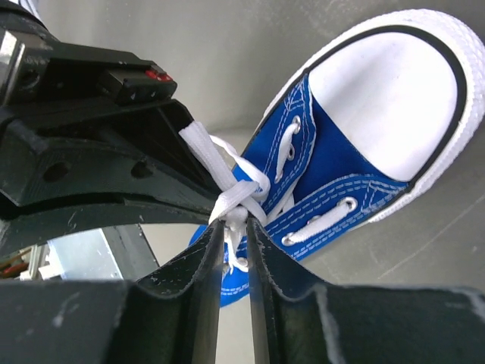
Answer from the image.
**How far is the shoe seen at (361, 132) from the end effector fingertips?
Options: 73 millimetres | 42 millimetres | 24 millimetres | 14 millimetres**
73 millimetres

